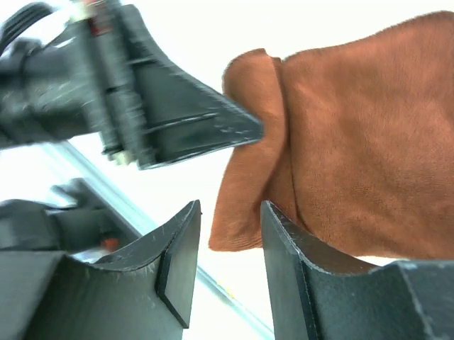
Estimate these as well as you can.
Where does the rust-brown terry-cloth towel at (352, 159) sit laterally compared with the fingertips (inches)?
right 3.3 in

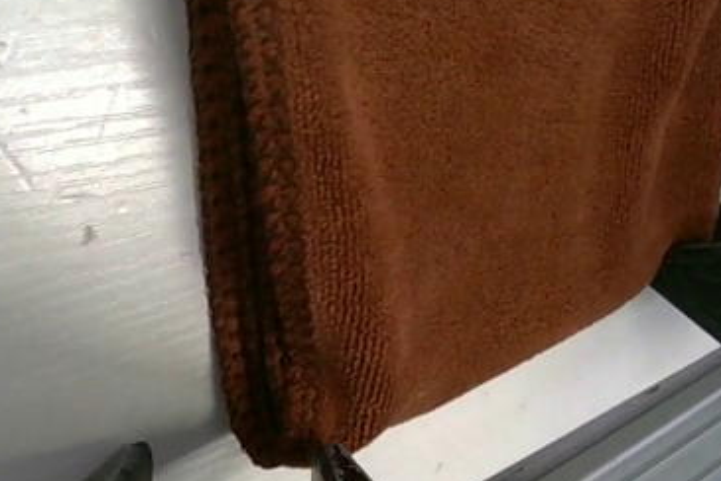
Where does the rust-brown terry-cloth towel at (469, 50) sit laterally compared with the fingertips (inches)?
right 1.8 in

